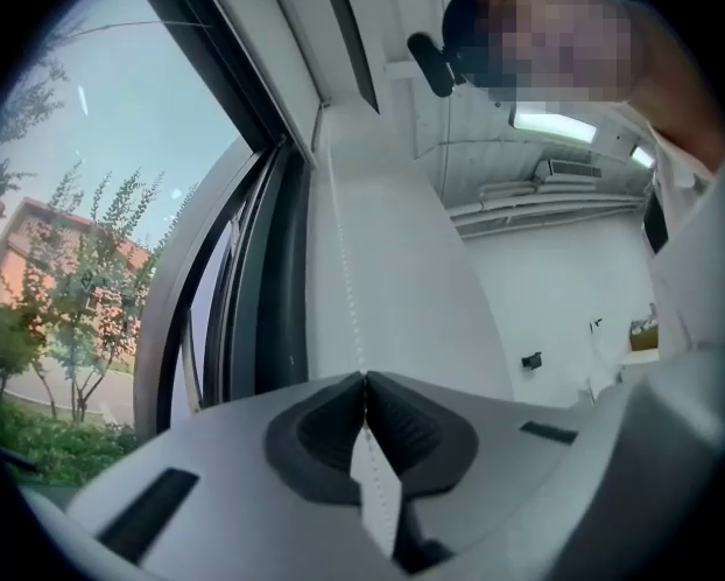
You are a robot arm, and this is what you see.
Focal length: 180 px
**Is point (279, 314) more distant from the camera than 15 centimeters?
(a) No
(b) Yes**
b

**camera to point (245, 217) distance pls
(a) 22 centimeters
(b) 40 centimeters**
a

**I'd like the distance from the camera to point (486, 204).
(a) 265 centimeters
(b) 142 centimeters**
b

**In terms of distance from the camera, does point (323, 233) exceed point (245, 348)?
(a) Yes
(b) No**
a

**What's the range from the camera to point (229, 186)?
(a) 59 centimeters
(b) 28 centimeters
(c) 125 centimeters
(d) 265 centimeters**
b

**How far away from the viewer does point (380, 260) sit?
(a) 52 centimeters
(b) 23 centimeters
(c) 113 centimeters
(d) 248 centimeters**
b

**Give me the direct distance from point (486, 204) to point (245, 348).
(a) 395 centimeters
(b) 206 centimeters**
b

